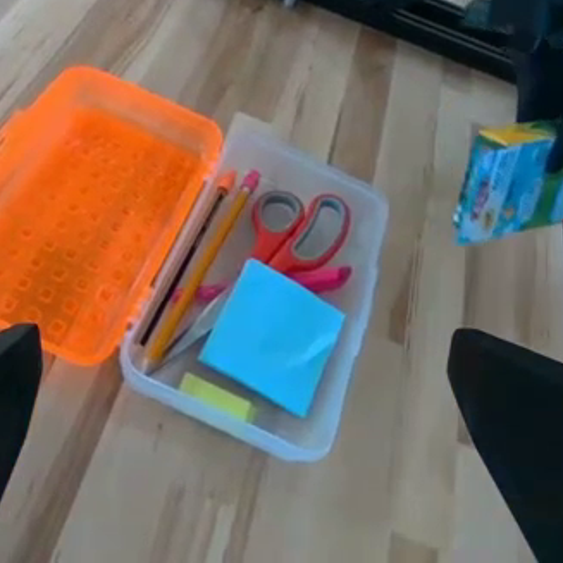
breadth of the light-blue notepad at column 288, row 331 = 3.0in
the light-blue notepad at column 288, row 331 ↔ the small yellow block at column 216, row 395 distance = 2.5in
